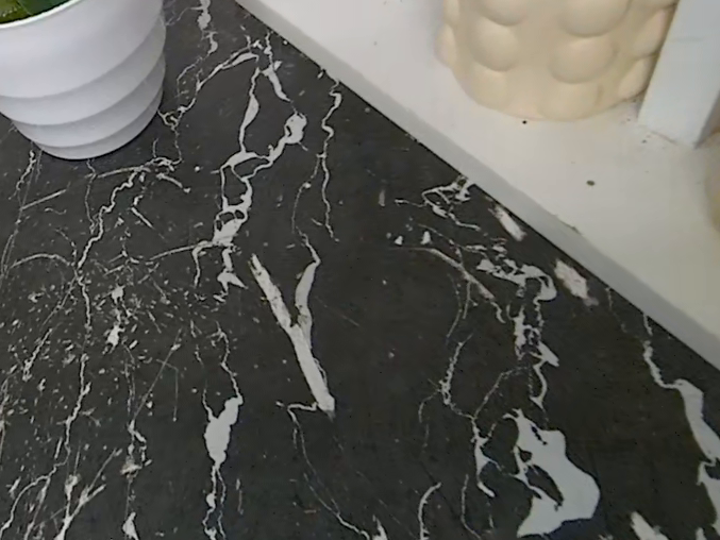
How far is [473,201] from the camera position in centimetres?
37.8

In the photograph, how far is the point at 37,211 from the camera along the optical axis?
379 millimetres

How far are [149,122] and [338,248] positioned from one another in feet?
0.445

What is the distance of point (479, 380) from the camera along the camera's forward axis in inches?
13.20

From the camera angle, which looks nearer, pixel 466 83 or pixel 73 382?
pixel 73 382

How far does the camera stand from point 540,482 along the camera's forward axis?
1.039 ft

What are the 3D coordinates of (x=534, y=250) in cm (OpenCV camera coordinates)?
(7.2, -1.1, 36.5)

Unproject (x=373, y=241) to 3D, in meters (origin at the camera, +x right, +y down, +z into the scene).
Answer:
(0.003, -0.014, 0.367)

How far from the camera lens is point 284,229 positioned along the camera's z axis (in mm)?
371

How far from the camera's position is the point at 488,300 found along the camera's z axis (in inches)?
13.92

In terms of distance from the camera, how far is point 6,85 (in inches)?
12.78

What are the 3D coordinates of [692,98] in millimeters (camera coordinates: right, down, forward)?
(130, -70, 349)

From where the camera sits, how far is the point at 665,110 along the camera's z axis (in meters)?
0.364

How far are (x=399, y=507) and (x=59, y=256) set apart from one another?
0.658 ft

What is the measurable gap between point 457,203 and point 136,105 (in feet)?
0.570

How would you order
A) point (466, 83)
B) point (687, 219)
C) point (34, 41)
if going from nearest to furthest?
point (34, 41), point (687, 219), point (466, 83)

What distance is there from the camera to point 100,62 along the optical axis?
0.328 metres

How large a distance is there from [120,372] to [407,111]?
19.2 centimetres

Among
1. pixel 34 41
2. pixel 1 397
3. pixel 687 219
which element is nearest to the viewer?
pixel 34 41

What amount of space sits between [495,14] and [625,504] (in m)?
0.185

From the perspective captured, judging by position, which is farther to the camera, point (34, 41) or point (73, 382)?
point (73, 382)

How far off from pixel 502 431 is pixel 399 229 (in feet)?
0.314

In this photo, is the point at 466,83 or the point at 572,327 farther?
the point at 466,83
